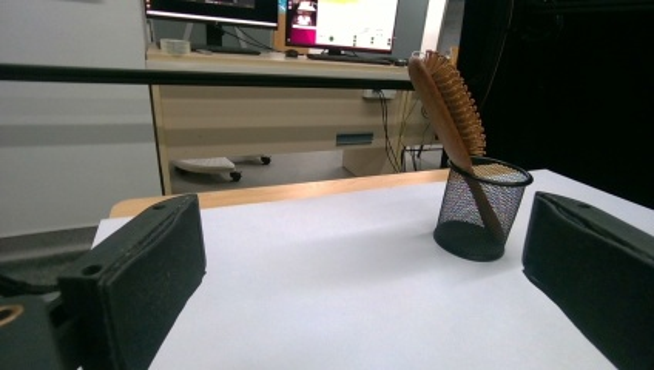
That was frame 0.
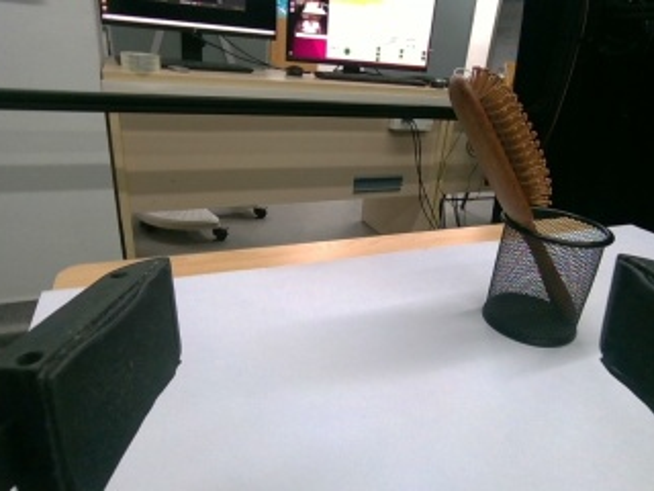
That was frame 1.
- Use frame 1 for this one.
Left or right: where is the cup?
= right
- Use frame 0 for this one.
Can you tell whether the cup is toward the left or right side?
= right
